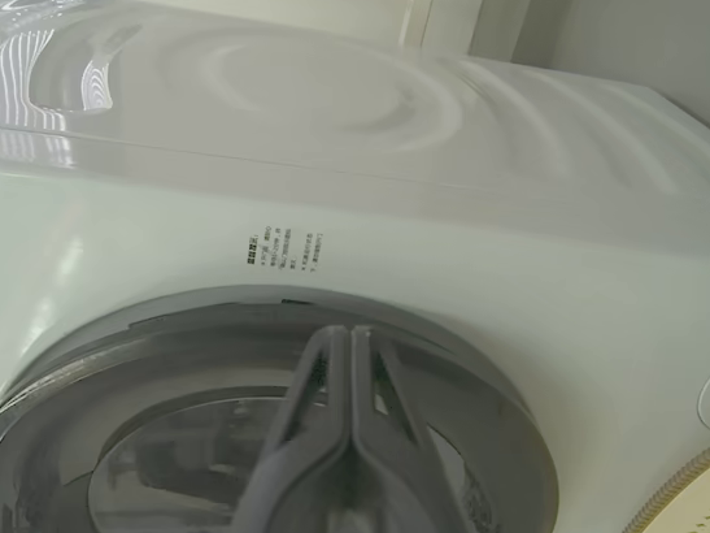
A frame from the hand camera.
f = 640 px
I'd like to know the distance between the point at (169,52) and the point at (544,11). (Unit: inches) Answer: 30.5 inches.
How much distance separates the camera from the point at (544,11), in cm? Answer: 113.8 centimeters.
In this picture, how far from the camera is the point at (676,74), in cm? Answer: 82.2 centimeters.
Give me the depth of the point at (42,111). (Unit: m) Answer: 0.430 meters.
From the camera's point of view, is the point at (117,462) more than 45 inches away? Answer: No.
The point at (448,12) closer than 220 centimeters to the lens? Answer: Yes.
